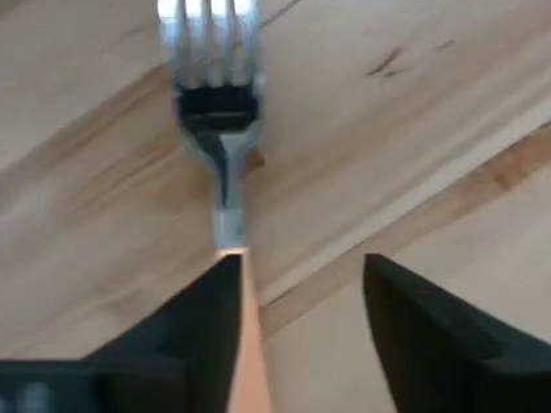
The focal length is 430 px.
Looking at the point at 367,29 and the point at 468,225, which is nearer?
the point at 367,29

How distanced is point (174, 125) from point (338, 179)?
0.06 m

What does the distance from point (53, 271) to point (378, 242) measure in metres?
0.12

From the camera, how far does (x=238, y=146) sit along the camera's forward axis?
0.12 m

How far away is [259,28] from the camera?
0.429 feet

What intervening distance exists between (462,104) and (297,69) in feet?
0.21

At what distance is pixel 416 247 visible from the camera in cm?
17.0

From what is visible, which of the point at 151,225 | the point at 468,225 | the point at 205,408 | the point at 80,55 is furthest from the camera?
the point at 468,225

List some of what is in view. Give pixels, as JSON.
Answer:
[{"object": "orange handle", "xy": [245, 342]}]

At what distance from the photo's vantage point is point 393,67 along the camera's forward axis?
0.474 feet

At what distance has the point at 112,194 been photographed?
13.8cm

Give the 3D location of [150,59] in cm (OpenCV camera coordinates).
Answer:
(-3.8, -4.5, 12.8)

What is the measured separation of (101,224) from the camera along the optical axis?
0.14 m

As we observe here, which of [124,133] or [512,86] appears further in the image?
[512,86]

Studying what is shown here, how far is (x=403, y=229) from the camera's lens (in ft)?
0.54

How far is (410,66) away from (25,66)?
4.79 inches

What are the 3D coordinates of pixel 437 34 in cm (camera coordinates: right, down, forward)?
(5.5, -5.8, 14.4)

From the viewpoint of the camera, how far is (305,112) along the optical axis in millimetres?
143
